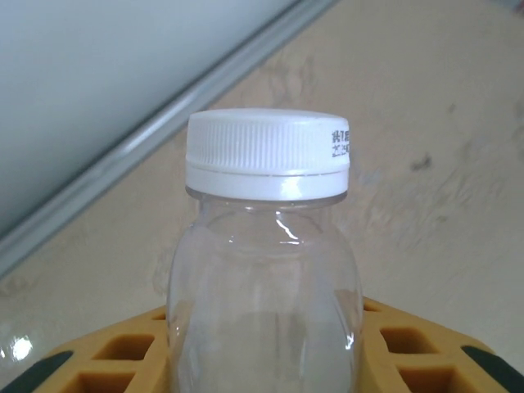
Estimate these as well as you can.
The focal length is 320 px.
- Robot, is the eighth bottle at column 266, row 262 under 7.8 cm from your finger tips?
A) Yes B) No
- A
